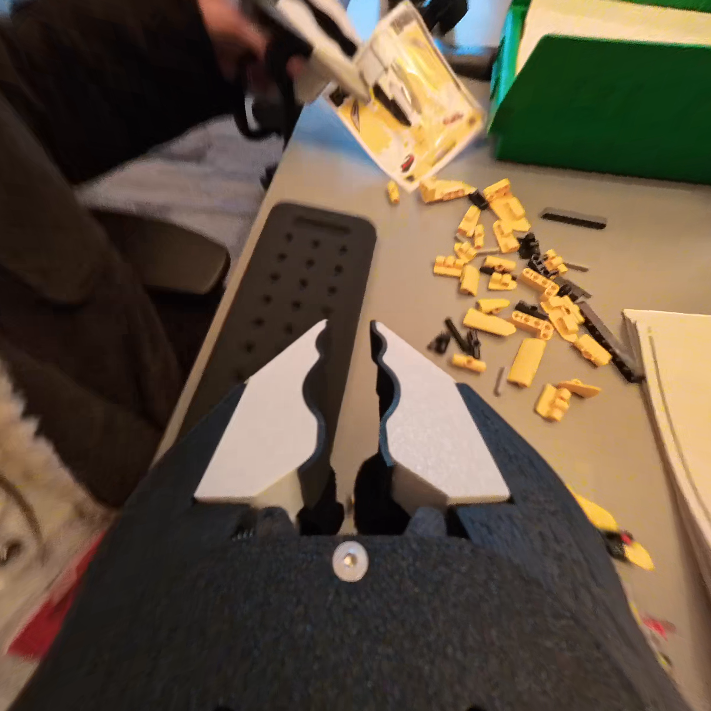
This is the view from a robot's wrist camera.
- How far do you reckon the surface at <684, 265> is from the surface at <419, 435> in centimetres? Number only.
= 33.8
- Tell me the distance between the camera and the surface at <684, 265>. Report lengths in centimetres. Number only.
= 25.9
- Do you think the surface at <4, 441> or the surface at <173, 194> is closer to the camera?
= surface at <4, 441>
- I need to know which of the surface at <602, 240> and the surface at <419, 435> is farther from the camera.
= surface at <602, 240>
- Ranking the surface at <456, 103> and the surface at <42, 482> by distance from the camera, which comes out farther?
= surface at <456, 103>
